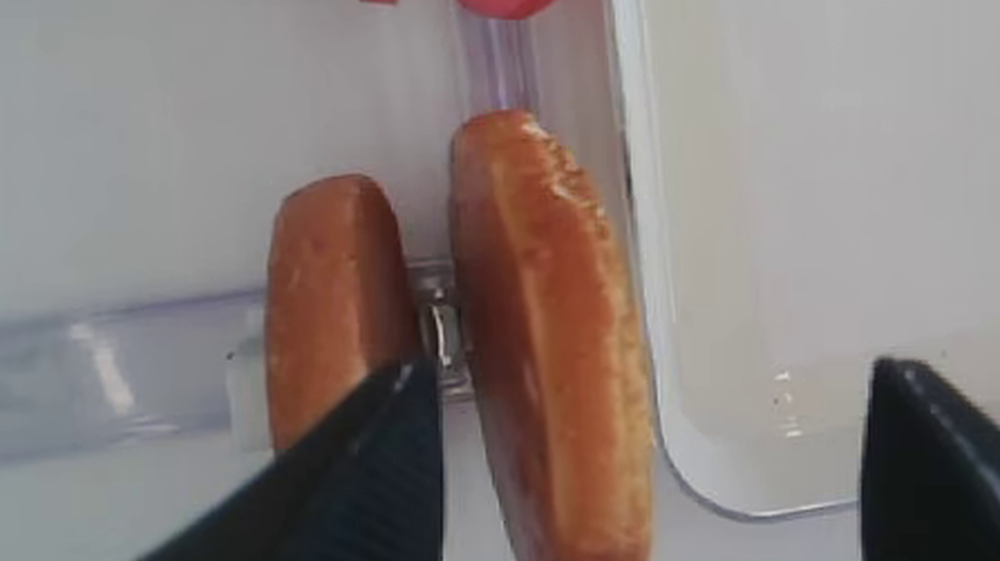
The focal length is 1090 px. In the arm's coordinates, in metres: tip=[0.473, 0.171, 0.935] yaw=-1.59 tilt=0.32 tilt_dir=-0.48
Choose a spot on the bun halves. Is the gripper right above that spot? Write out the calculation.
Bun halves: at (551, 345)
Going straight down, the gripper lands at: (598, 292)
Gap right in the picture ≈ -0.008 m
Gap up in the picture ≈ -0.008 m
Picture right, in the arm's axes = (cos(yaw), sin(yaw)) = (cos(-1.59), sin(-1.59)) = (-0.019, -1.000)
Picture up, in the arm's axes = (-sin(yaw), cos(yaw)) = (1.000, -0.019)
Move = gap right × picture right + gap up × picture up = -0.008 × (-0.019, -1.000) + (-0.008) × (1.000, -0.019) = (-0.008, 0.008) m
Goal = tip + move = (0.473, 0.171) + (-0.008, 0.008) = (0.465, 0.179) m
Length of the move = √((-0.008)² + 0.008²) = 0.011 m
Lined up (within 0.02 m)? 0.011 < 0.02, so yes
